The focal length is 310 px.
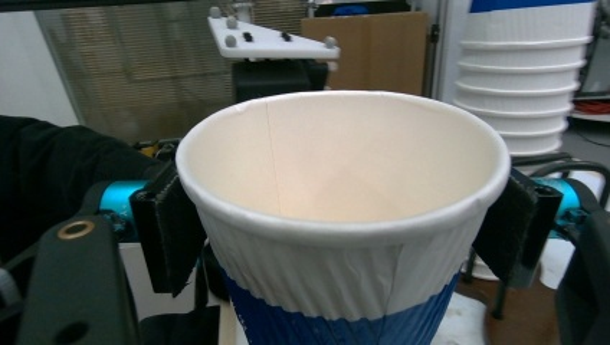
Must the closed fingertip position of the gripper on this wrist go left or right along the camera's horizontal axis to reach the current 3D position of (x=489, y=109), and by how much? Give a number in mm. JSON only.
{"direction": "right", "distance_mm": 123}

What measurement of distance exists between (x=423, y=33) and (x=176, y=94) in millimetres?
1765

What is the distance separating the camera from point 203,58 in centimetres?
228.5

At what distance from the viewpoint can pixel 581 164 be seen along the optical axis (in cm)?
20.3

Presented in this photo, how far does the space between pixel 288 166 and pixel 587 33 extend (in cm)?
23.6

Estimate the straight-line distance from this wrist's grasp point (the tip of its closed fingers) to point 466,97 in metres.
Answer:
0.179

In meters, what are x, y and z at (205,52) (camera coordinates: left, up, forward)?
(0.729, 0.871, 2.271)

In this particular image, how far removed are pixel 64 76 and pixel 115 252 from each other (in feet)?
8.787

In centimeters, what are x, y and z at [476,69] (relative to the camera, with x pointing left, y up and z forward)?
(-12.2, 7.3, 22.1)

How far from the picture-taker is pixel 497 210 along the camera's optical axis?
0.077 m

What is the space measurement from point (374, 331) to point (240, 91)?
5.26 inches

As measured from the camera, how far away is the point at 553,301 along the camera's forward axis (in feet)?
0.812

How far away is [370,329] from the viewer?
65 mm

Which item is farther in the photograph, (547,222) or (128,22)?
(128,22)

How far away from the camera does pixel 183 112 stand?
2.432 meters

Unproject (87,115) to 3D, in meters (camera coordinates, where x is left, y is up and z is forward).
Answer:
(1.569, 0.405, 2.233)

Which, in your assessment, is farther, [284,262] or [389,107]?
[389,107]

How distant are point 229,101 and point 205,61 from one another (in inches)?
13.33

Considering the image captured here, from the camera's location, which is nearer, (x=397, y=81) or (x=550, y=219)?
(x=550, y=219)

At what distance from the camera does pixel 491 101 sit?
8.62 inches

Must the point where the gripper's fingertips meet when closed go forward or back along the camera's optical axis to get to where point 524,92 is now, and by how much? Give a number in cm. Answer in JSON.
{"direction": "forward", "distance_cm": 9.5}

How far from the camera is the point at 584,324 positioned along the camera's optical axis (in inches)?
2.38

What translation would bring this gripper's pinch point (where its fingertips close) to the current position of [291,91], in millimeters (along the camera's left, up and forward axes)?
(16, 50, 55)

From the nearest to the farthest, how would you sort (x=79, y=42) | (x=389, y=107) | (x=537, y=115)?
(x=389, y=107)
(x=537, y=115)
(x=79, y=42)

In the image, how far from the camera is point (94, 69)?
7.027 feet

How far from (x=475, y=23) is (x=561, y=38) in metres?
0.052

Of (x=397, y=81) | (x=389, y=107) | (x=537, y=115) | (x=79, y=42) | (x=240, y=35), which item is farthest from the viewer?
(x=79, y=42)
